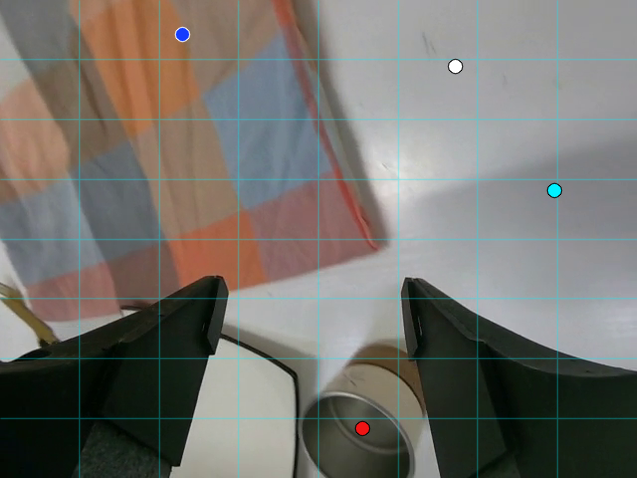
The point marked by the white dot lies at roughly 25 centimeters from the camera.
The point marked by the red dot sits 29 centimeters from the camera.
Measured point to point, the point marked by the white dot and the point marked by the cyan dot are 10 centimeters apart.
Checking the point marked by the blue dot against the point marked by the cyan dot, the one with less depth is the point marked by the cyan dot.
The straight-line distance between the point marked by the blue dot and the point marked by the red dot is 34 centimeters.
